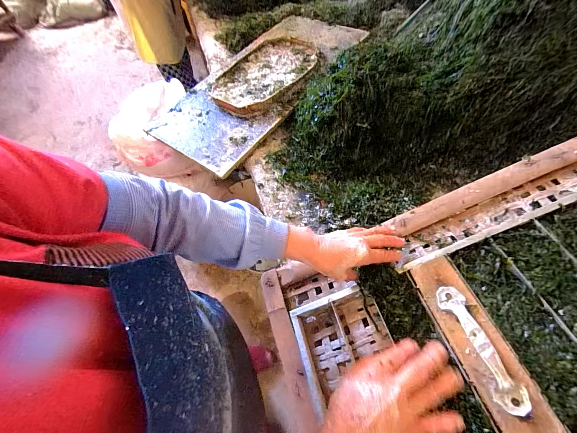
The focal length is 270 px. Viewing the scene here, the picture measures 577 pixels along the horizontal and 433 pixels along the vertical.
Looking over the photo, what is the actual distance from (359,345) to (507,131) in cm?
58.5

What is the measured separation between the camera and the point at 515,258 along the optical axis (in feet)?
1.218

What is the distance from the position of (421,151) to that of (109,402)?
27.37 inches

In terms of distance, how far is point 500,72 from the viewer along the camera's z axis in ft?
1.911

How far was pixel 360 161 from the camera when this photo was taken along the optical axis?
2.067ft

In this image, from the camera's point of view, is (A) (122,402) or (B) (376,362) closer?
(A) (122,402)

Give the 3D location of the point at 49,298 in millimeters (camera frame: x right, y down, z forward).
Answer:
(-135, 46, 151)

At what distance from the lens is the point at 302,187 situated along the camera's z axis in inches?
24.75

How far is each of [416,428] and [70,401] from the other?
0.314 metres

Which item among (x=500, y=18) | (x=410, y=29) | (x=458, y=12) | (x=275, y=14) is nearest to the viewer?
(x=500, y=18)

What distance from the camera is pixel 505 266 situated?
1.211 feet

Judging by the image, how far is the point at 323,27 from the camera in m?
0.933

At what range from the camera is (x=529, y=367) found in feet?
1.034

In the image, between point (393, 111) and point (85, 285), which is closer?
point (85, 285)

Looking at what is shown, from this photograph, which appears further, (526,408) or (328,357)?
(328,357)

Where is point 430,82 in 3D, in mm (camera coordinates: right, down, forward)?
(340, -322, 637)

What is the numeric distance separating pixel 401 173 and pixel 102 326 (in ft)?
2.085

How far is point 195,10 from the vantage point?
3.997ft

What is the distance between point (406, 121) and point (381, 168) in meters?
0.127

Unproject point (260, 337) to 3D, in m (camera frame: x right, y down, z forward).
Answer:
(-0.119, 0.525, 1.151)

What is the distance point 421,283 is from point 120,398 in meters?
0.371

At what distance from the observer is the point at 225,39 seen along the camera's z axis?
103.2 centimetres

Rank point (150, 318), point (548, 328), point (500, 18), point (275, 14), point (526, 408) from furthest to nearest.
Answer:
1. point (275, 14)
2. point (500, 18)
3. point (548, 328)
4. point (526, 408)
5. point (150, 318)
